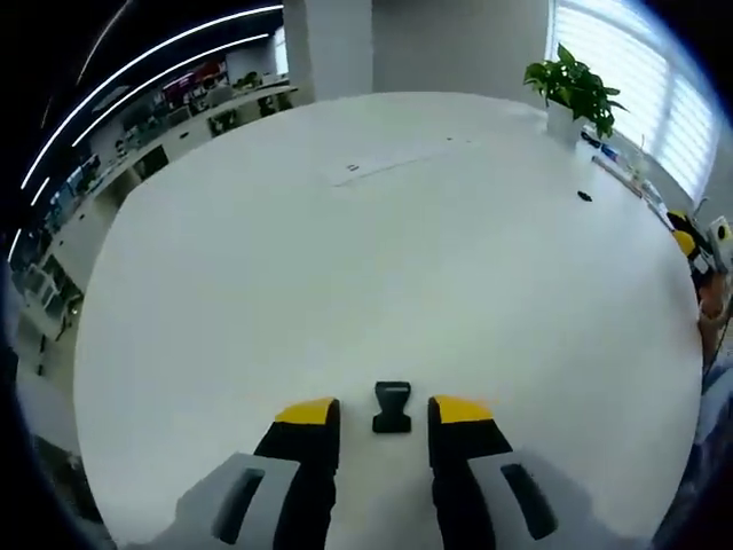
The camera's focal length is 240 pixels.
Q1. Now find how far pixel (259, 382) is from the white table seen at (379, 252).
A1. 12.3 cm

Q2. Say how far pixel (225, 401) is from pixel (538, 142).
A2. 71.4 cm

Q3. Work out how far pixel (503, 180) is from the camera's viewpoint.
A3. 26.2 cm

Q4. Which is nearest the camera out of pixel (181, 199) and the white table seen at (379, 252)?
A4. the white table seen at (379, 252)

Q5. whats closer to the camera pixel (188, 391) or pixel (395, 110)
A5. pixel (188, 391)

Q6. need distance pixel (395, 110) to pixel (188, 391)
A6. 64.9 cm

